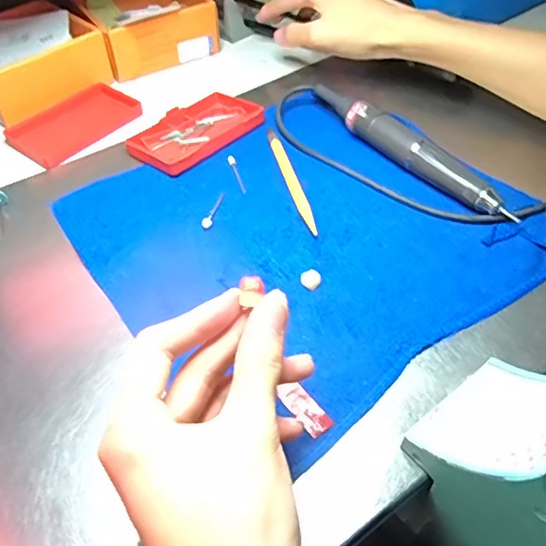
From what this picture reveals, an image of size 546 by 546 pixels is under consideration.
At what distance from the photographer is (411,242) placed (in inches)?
14.98

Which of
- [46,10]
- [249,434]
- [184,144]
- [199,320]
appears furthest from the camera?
[46,10]

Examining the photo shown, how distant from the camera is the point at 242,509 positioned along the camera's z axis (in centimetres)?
19.2

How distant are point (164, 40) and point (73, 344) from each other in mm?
347

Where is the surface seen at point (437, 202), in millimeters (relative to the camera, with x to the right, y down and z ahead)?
(123, -53, 407)

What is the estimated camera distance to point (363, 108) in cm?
44.0

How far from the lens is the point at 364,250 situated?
37.6 centimetres

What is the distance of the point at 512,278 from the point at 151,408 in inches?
9.90

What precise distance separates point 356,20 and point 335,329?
0.999 feet

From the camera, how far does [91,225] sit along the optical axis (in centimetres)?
39.8

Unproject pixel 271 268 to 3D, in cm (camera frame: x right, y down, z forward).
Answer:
(-0.1, -0.3, 36.5)

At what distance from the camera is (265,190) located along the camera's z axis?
417mm

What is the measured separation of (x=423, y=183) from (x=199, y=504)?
1.008ft

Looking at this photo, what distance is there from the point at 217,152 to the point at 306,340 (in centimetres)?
20.4

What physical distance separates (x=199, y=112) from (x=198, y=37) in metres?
0.120

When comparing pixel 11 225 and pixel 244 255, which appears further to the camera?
pixel 11 225

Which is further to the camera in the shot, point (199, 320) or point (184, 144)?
point (184, 144)

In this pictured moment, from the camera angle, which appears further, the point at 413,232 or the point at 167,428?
the point at 413,232

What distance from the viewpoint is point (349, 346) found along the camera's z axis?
0.324m

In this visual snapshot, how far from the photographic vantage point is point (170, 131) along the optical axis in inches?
18.80

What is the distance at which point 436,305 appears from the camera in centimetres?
34.3

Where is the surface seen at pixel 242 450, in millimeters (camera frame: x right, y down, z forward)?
(-11, 67, 205)

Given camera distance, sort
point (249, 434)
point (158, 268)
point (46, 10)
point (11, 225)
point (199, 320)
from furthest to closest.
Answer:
point (46, 10) → point (11, 225) → point (158, 268) → point (199, 320) → point (249, 434)
